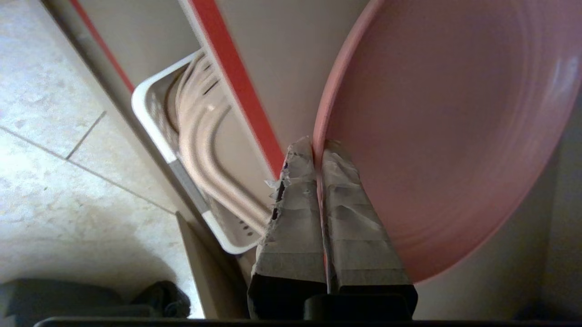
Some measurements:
The camera is separated from the round matte pink plastic dish @ (436,136) by 193 mm.
From where the picture was taken, the red-edged shelf @ (237,86) is about 128 mm away.
The camera depth at pixel (192,230) is 534 mm.
Given pixel (122,103) and pixel (388,198), the farther one from the lens is pixel (122,103).
Looking through the camera, pixel (474,67) is about 180 mm away.
The straight-line distance between the round matte pink plastic dish @ (436,136) and the red-edged shelf @ (237,86) is 136 mm.
